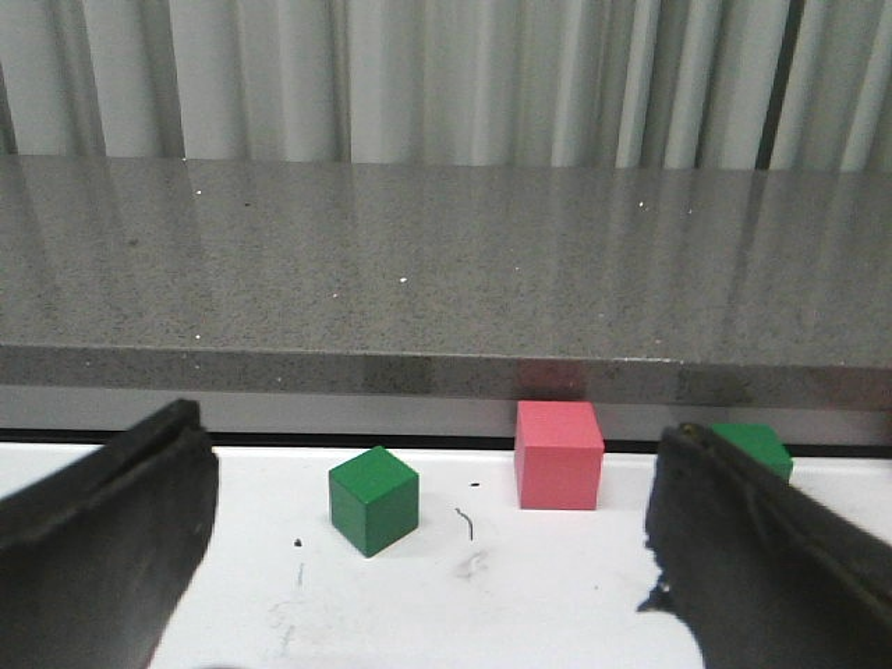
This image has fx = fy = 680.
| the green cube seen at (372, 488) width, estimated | 74 millimeters |
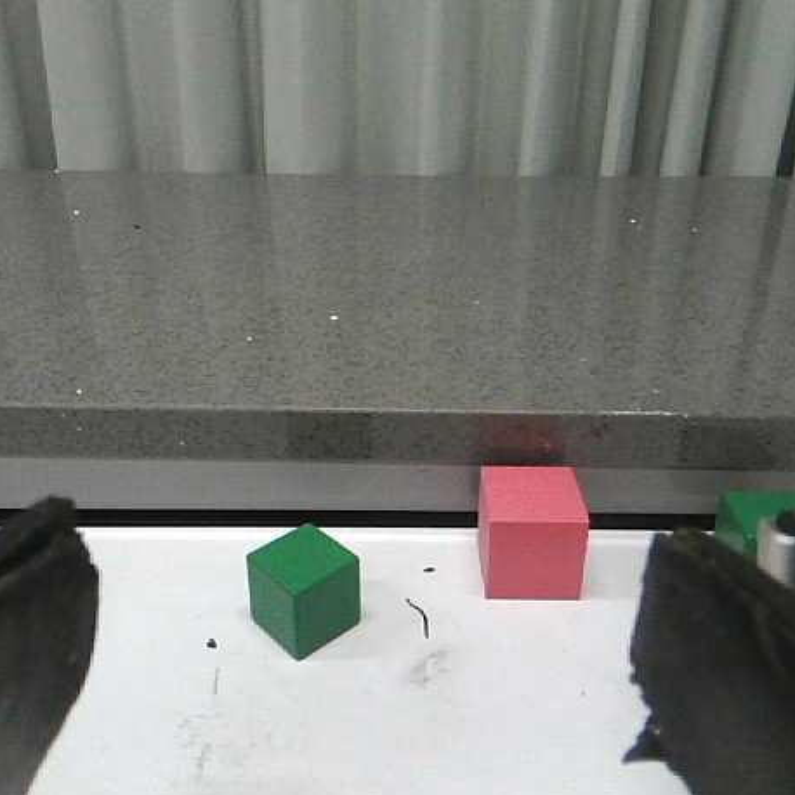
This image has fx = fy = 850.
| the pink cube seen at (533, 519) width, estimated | 64 millimeters |
